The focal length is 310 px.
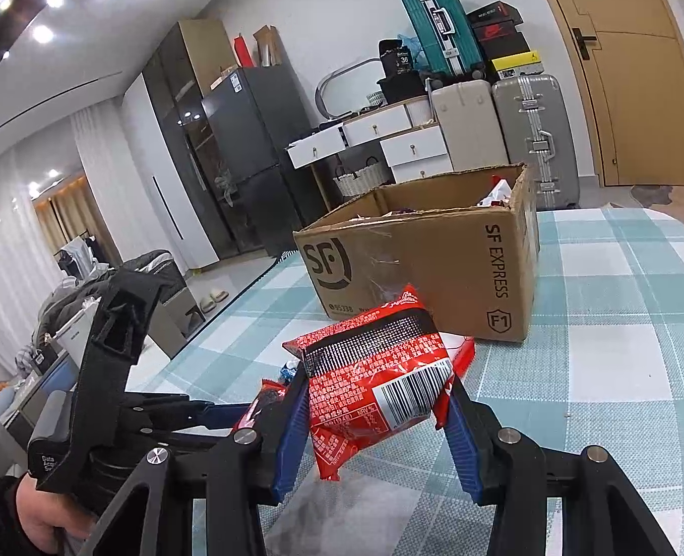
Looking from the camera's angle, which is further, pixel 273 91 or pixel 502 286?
pixel 273 91

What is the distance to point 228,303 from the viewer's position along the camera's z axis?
2.027 m

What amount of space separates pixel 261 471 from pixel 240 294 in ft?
7.046

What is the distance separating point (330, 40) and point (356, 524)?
254.4cm

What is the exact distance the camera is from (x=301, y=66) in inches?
79.95

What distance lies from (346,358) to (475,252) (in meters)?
0.123

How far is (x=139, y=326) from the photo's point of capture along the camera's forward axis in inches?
4.77

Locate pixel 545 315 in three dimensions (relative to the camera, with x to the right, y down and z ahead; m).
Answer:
(0.166, 0.028, 0.213)

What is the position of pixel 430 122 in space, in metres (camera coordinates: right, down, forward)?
(0.444, -0.836, 1.453)

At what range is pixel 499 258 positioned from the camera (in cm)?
17.6

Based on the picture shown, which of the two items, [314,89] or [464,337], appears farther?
[314,89]

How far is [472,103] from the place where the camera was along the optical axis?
49.74 inches

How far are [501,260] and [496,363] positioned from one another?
0.077 meters

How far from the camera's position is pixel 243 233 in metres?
2.709

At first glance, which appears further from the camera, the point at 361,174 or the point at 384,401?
the point at 361,174

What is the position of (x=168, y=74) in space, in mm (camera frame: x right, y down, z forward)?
(-1644, -1882, 2057)

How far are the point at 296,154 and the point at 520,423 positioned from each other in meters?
1.989

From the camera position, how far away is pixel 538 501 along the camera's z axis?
0.042 m

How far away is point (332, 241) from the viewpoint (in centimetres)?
26.4

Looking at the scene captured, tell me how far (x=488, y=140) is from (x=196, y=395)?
1.590m

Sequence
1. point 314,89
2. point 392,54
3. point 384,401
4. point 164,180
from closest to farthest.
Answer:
point 384,401, point 392,54, point 314,89, point 164,180

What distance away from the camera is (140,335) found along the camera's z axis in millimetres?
121

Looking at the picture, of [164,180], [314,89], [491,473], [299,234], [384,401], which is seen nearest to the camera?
[491,473]
